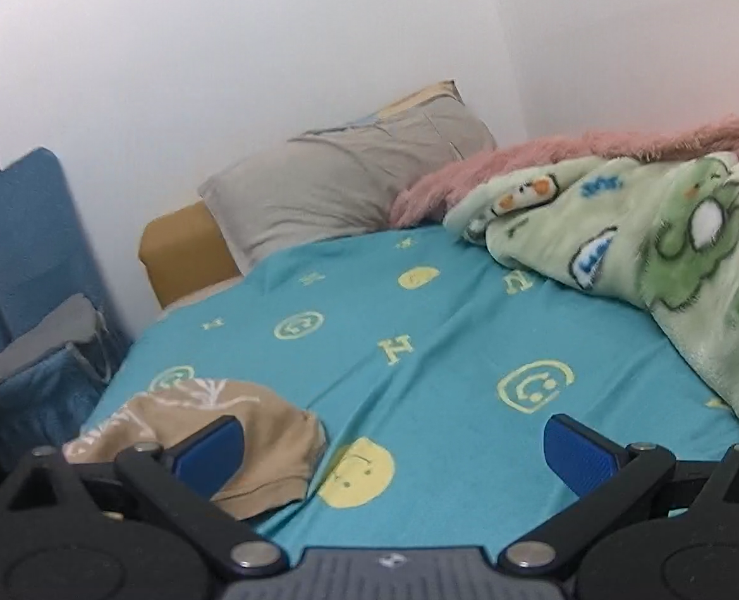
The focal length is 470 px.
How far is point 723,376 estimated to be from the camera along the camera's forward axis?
0.276 m

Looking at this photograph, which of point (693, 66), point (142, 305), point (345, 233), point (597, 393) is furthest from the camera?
point (142, 305)

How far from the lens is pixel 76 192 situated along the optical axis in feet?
3.652

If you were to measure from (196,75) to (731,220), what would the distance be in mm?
1195

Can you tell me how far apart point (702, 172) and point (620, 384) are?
0.246 m

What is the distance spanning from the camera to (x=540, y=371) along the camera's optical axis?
42.9cm

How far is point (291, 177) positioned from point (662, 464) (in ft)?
3.266

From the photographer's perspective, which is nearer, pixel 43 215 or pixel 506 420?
pixel 506 420

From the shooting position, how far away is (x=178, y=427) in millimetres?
324

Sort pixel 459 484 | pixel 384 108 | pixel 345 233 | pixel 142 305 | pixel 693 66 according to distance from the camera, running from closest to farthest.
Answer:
pixel 459 484 → pixel 693 66 → pixel 345 233 → pixel 384 108 → pixel 142 305

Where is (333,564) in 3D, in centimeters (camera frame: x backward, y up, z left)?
(-5.4, -3.4, 0.5)

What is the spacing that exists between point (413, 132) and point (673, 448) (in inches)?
35.70

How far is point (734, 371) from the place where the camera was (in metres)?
0.258

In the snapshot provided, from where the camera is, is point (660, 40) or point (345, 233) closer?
point (660, 40)

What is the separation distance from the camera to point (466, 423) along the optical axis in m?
0.384

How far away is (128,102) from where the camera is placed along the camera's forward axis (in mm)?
1062

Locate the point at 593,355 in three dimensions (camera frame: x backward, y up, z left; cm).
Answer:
(-41.4, -5.3, -21.5)

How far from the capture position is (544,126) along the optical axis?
114.5cm

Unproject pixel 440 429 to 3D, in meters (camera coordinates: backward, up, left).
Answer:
(-0.381, -0.109, -0.059)

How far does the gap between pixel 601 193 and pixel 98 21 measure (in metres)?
1.297

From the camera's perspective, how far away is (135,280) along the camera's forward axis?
1.210 m

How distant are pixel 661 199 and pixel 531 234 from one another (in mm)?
196
